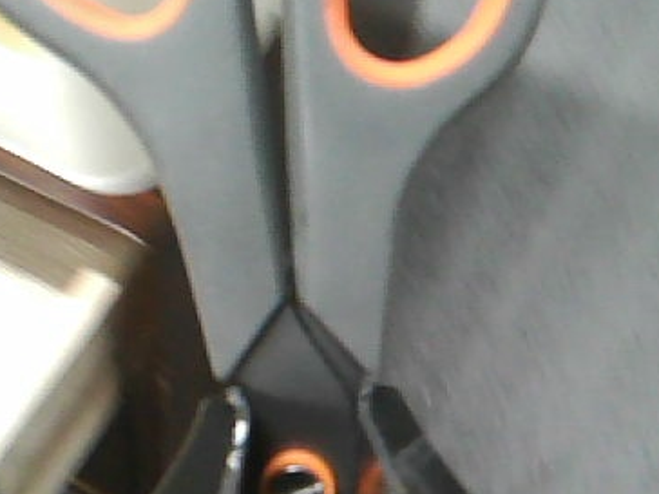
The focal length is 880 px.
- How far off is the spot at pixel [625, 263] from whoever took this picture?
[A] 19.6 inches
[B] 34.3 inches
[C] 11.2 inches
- A
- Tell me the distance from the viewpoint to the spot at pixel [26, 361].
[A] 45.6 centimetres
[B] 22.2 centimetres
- B
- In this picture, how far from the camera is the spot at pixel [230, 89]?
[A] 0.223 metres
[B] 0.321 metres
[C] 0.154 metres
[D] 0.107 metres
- D
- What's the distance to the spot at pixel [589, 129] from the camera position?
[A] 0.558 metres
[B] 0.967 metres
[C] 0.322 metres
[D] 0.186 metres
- A
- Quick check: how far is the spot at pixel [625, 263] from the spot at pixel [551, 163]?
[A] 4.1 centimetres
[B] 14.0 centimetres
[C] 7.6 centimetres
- C
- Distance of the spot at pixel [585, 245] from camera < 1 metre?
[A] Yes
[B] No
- A
